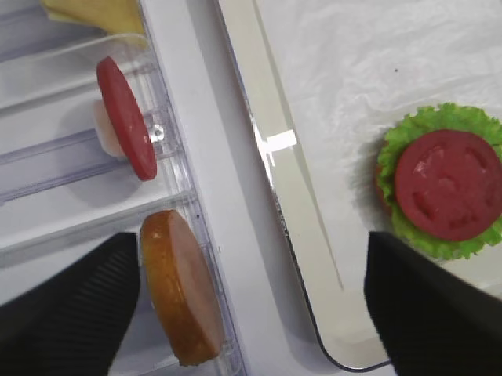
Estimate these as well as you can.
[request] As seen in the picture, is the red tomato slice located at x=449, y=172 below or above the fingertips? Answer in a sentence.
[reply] In the picture, the red tomato slice located at x=449, y=172 is above the fingertips.
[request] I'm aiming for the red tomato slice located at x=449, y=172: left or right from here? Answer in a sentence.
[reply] The red tomato slice located at x=449, y=172 is positioned to the gripper's right.
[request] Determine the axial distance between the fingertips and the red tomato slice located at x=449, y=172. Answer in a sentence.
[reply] Along the tool axis, the red tomato slice located at x=449, y=172 sits beyond the tool tip by 6.2 in.
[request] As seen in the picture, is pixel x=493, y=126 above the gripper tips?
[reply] Yes.
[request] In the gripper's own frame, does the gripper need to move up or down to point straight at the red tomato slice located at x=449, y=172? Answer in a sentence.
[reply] To aim directly at the red tomato slice located at x=449, y=172, the end effector must shift, in its own frame, down.
